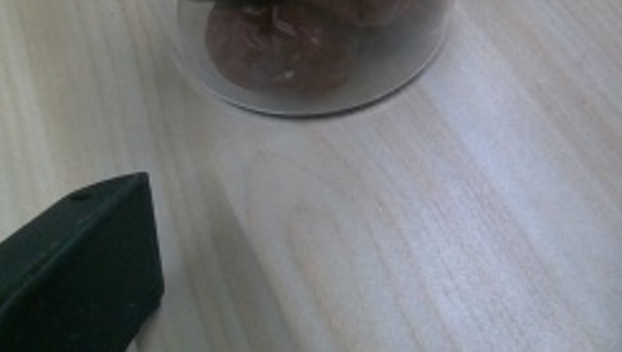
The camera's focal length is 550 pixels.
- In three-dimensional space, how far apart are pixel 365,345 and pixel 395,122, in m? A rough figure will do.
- 0.04m.
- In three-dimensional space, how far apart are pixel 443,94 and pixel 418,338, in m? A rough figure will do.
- 0.05m.
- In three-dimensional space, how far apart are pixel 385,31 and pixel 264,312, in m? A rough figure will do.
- 0.05m.
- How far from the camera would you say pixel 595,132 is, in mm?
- 104mm.
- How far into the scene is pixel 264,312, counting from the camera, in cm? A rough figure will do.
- 10cm.
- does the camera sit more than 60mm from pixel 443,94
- Yep.
